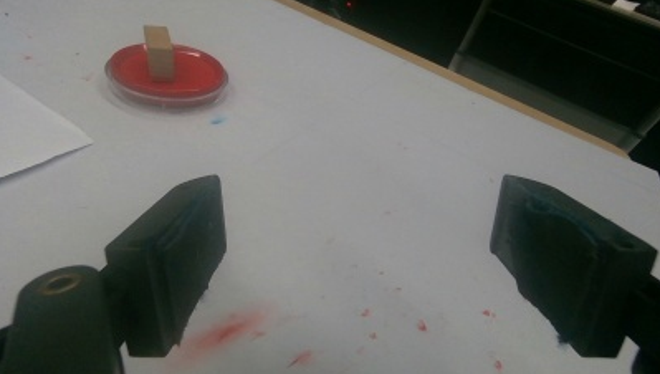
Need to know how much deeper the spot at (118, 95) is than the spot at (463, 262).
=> 34 mm
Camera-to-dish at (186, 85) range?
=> 243 mm
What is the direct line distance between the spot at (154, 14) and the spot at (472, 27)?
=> 1438 mm
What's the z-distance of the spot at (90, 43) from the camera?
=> 281 mm
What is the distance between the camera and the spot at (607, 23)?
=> 1292 mm
